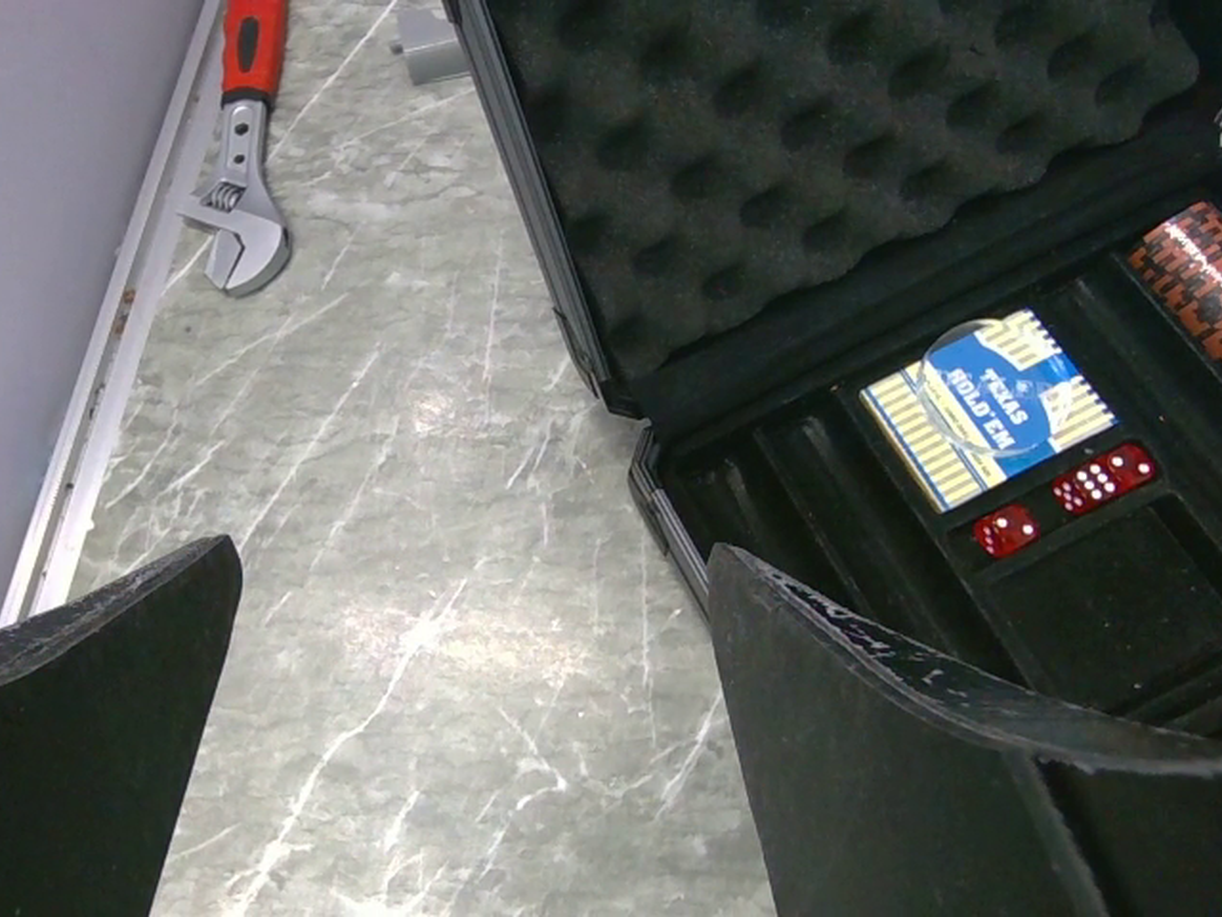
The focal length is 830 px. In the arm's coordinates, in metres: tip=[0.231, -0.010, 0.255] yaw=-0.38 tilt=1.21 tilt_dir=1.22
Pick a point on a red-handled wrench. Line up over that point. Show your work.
Red-handled wrench: pixel (249, 144)
Where the gripper would land: (526, 671)
Gap right in the image ≈ -0.160 m
Gap up in the image ≈ 0.292 m
Image right, in the arm's axes = (cos(yaw), sin(yaw)) = (cos(-0.38), sin(-0.38)) = (0.929, -0.371)
Image up, in the arm's axes = (-sin(yaw), cos(yaw)) = (0.371, 0.929)
Move = gap right × image right + gap up × image up = -0.160 × (0.929, -0.371) + 0.292 × (0.371, 0.929) = (-0.040, 0.331) m
Goal = tip + move = (0.231, -0.010) + (-0.040, 0.331) = (0.191, 0.321) m
Length of the move = √((-0.040)² + 0.331²) = 0.333 m
Already lined up (within 0.02 m)? 0.333 ≥ 0.02, so no
